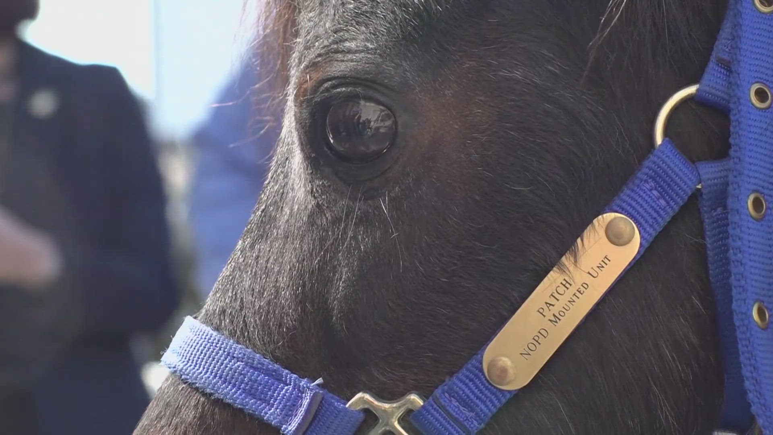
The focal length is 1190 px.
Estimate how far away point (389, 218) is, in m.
0.633
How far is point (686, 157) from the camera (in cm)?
63.1
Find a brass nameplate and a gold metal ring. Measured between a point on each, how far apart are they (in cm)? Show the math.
Brass nameplate: pixel (560, 301), depth ≈ 62.2 cm
Gold metal ring: pixel (668, 111), depth ≈ 62.7 cm
Difference across the image ≈ 11.5 cm
Depth difference = 62.7 - 62.2 = 0.5 cm
Total distance = √(difference across the image² + depth difference²) = √(11.5² + 0.5²) = 11.5 cm
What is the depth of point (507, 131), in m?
0.631
